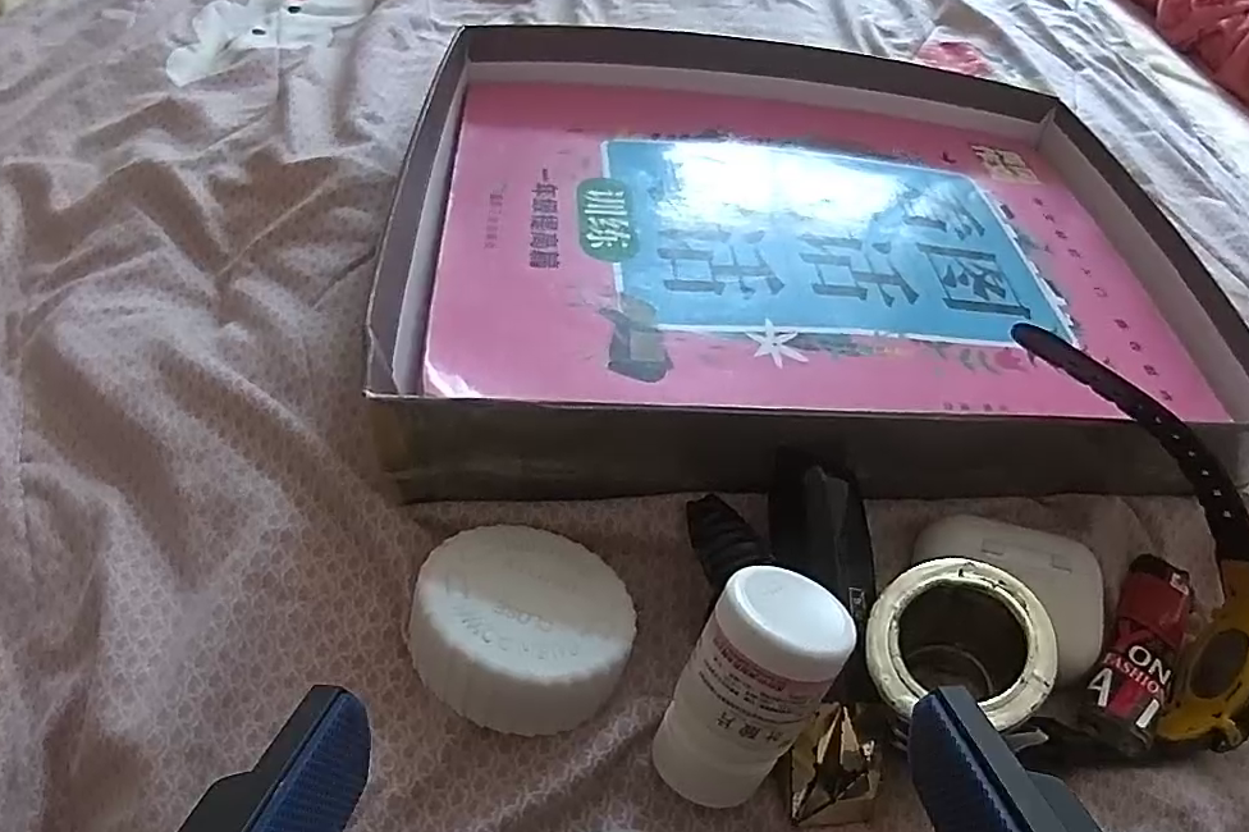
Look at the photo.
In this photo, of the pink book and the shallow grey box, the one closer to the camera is the shallow grey box.
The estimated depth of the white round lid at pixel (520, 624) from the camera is 16.9 centimeters.
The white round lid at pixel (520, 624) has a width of 4.8 centimeters.
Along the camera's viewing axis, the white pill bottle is 13.9 centimeters out.
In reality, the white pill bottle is 2.6 centimeters wide.
